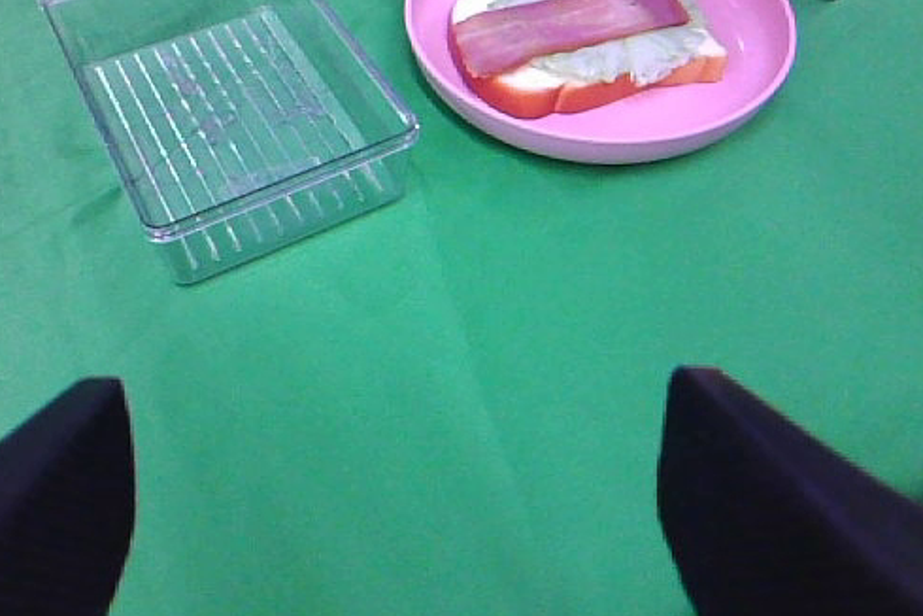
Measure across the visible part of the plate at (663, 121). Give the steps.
Actual span ~ 20.7 cm
Edges: (406, 30), (795, 30)
Apparent span = 795 - 406 = 389 px
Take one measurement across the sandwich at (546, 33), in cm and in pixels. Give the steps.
Actual span ~ 14.2 cm
Edges: (454, 54), (698, 0)
Apparent span = sqrt((698 - 454)**2 + (54 - 0)**2) = 250 px
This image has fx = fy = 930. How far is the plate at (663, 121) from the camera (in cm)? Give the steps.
Distance = focal length * actual span / apparent span = 930 * 20.7 / 389 = 49.5 cm
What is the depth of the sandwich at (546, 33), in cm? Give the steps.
Distance = focal length * actual span / apparent span = 930 * 14.2 / 250 = 52.8 cm
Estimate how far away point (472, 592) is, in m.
0.344
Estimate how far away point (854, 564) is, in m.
0.076
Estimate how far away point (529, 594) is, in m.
0.343
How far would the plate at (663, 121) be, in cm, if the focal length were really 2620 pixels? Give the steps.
Distance = focal length * actual span / apparent span = 2620 * 20.7 / 389 = 139.4 cm
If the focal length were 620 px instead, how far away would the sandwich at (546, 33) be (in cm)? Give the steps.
Distance = focal length * actual span / apparent span = 620 * 14.2 / 250 = 35.2 cm
